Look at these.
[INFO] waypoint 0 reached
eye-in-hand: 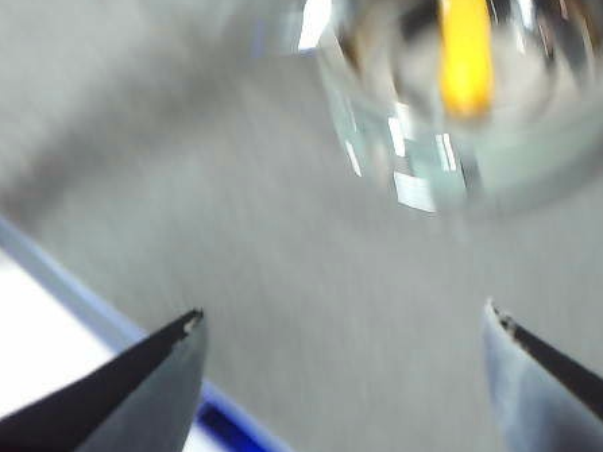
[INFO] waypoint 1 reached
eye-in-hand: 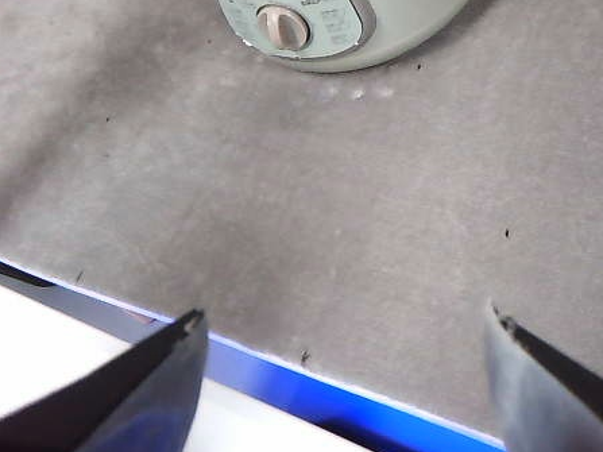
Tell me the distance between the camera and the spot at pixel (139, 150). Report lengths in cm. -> 55.9 cm
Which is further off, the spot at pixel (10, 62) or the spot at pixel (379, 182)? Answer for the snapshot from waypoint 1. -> The spot at pixel (10, 62)
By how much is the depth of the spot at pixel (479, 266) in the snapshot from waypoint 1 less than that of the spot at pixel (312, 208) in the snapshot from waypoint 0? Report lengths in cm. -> 13.1 cm
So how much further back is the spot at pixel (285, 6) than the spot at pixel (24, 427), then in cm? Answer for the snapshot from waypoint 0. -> 53.5 cm
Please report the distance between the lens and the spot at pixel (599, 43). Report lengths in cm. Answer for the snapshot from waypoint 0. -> 42.2 cm
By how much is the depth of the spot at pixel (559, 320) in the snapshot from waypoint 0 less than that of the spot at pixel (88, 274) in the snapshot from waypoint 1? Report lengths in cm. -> 7.6 cm
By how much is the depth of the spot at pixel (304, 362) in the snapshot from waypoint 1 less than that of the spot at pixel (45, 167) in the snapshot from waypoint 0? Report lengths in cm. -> 19.0 cm
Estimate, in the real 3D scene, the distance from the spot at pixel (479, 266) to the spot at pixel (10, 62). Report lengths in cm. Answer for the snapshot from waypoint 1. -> 55.3 cm
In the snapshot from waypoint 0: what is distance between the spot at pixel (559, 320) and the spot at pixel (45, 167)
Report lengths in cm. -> 48.6 cm
